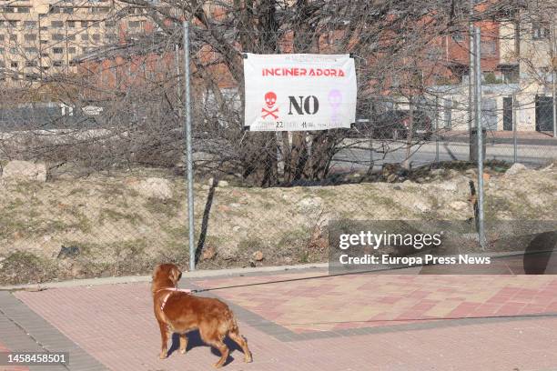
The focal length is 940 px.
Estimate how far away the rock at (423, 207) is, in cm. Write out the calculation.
Edges: (413, 204), (431, 210)
Real size ≈ 25.1 cm
Size in pixels = √((431 - 413)² + (210 - 204)²) = 19 px
Depth = focal length · real size / size in pixels = 940 · 25.1 / 19 = 1241.8 cm
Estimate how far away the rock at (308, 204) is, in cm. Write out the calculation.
Edges: (297, 204), (323, 203)
Real size ≈ 33.0 cm
Size in pixels = √((323 - 297)² + (204 - 203)²) = 26 px
Depth = focal length · real size / size in pixels = 940 · 33.0 / 26 = 1193.1 cm
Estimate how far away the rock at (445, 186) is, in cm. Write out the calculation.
Edges: (433, 186), (457, 186)
Real size ≈ 32.6 cm
Size in pixels = 457 - 433 = 24 px
Depth = focal length · real size / size in pixels = 940 · 32.6 / 24 = 1276.8 cm
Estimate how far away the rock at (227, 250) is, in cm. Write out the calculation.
Edges: (217, 248), (238, 248)
Real size ≈ 25.0 cm
Size in pixels = 238 - 217 = 21 px
Depth = focal length · real size / size in pixels = 940 · 25.0 / 21 = 1119.0 cm
